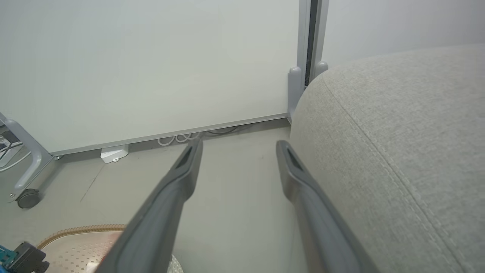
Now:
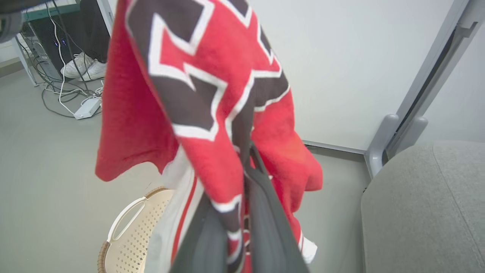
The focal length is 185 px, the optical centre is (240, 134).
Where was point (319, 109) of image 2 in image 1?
[225, 84]
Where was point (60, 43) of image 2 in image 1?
out of view
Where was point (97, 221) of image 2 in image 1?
out of view
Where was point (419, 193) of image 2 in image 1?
[319, 126]
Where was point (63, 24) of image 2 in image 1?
out of view
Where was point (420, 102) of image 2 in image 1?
[313, 47]
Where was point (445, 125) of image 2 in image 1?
[343, 63]
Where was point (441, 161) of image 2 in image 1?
[332, 85]
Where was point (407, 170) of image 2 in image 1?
[306, 109]
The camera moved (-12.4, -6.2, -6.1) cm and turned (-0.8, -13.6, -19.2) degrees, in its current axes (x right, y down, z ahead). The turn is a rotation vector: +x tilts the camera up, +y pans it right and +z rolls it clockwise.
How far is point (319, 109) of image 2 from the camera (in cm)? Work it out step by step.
Same point in image 1: (225, 84)
Lens distortion: small
With the camera's turn undone = (225, 84) rotated by (0.8, 13.6, 19.2) degrees = (287, 85)
Parallax in x = 287 - 319 = -32 px
Pixels from centre = 287 - 240 = 47 px
Depth = (focal length * move right - pixels from centre * move ahead) / parallax = (185 * (-12.4) - 47 * (-6.1)) / (-32) = (-2294 - (-286.7)) / (-32) = -2007.3 / (-32) = 62.7 cm
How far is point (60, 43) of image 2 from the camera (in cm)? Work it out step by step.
Same point in image 1: out of view, so can't triangulate
Estimated depth ~ 122.7 cm
